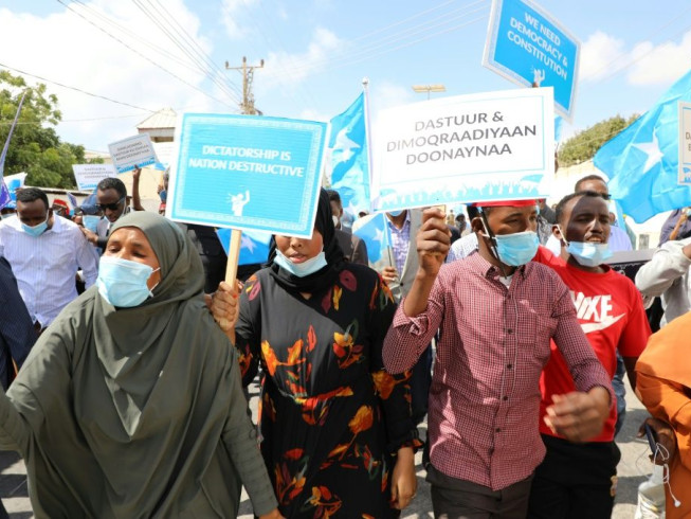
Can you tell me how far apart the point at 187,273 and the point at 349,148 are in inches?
163

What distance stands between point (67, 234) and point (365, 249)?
8.31 feet

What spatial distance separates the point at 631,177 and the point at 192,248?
457 cm

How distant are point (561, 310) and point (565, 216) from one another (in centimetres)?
78

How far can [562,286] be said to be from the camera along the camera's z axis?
6.68ft

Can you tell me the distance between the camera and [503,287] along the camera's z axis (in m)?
1.97

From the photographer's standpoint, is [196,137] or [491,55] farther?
[491,55]

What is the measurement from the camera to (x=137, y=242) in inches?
71.8

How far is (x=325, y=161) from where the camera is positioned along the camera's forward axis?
6.25 ft

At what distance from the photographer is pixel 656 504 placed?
8.72 feet

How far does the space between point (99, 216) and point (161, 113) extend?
173 feet

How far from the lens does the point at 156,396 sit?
5.63 feet

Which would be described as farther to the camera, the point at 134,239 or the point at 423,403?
the point at 423,403

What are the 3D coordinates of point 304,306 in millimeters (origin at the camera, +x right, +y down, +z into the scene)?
(-159, 181, 2025)

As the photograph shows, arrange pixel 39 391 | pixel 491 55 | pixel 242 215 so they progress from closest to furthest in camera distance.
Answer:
pixel 39 391 → pixel 242 215 → pixel 491 55

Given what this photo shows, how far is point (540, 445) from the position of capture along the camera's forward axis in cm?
204

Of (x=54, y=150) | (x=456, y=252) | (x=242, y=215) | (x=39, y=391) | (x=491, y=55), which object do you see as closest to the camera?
(x=39, y=391)

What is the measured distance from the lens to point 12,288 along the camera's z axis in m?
2.95

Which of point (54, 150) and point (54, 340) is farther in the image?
point (54, 150)

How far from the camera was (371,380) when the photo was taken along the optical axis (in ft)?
6.85

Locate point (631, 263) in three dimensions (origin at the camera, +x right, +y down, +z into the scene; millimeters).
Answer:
(1798, 23, 3342)

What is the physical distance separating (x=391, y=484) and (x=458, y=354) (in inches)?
23.6

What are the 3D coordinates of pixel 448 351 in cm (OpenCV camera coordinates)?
(39, 35, 201)
